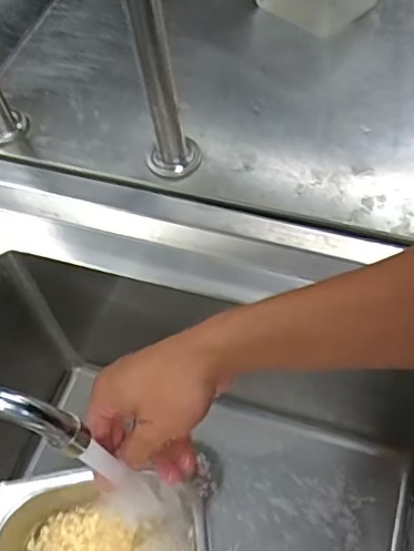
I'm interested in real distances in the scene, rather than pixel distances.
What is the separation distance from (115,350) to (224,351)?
1.551ft

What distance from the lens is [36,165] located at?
28.57 inches

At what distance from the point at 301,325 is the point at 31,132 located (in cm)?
48.5

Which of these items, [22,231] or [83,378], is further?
[83,378]

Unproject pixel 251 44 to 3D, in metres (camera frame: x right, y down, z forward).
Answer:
(0.057, -0.297, 0.801)

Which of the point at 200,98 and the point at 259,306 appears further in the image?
the point at 200,98

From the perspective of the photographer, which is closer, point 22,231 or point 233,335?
point 233,335

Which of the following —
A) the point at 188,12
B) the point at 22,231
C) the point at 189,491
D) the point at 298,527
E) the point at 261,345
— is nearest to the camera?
the point at 261,345

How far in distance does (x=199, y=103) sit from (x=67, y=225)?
0.209 m

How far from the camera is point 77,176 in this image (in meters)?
0.710

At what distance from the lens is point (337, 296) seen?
39.7 cm

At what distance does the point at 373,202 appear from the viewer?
0.643 metres

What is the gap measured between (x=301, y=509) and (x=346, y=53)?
568 mm

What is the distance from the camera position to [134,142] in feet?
2.335

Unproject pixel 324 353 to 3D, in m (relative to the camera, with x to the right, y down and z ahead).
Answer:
(0.075, 0.049, 0.400)

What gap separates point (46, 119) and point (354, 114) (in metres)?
0.363

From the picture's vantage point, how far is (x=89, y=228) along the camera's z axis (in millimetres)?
685

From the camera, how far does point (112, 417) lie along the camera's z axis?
46.0cm

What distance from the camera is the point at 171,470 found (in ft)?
1.522

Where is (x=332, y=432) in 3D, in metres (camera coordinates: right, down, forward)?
(0.165, 0.206, 0.824)

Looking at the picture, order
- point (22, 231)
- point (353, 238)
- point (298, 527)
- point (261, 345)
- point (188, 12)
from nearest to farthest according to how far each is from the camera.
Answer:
point (261, 345), point (353, 238), point (22, 231), point (298, 527), point (188, 12)

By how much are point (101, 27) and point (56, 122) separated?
0.175 metres

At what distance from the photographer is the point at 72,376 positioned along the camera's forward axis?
3.031 ft
